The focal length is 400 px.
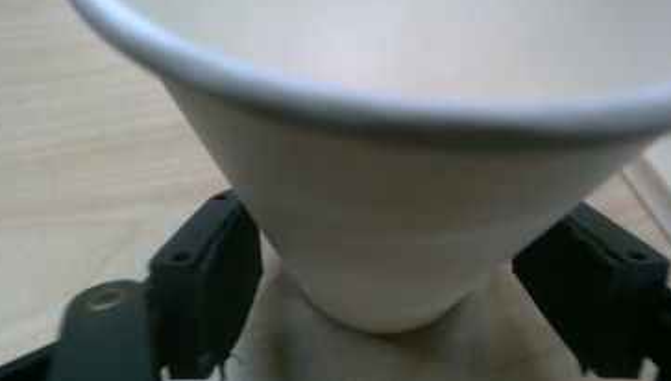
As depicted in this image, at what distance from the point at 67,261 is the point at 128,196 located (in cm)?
2.5

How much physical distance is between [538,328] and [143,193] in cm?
12.5

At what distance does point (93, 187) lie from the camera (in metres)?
0.133

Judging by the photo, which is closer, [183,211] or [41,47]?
[183,211]

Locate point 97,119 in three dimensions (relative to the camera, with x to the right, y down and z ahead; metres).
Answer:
(-0.088, -0.026, 0.151)

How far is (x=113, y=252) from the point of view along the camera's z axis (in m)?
0.120

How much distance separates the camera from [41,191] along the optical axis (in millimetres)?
131

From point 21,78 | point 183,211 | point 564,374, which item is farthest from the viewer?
point 21,78

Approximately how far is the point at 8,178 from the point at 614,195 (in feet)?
0.653

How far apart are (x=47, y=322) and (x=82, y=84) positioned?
97mm

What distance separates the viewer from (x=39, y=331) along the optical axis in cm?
10.6

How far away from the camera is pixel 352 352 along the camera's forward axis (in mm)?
105

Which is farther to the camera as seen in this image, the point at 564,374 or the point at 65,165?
the point at 65,165

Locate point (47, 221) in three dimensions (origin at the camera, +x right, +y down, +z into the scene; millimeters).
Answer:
(-88, 9, 125)

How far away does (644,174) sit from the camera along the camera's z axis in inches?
5.09

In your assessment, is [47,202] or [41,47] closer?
[47,202]

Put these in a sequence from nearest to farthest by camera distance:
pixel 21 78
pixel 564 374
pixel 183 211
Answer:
pixel 564 374 < pixel 183 211 < pixel 21 78

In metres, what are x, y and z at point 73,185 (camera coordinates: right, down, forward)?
(-0.085, -0.002, 0.133)

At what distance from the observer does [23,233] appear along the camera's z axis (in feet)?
0.401

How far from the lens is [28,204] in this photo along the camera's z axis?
0.421ft

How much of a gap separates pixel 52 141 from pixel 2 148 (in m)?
0.015

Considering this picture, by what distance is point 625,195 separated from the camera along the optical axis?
12.8 centimetres

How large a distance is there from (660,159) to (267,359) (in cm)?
14.2
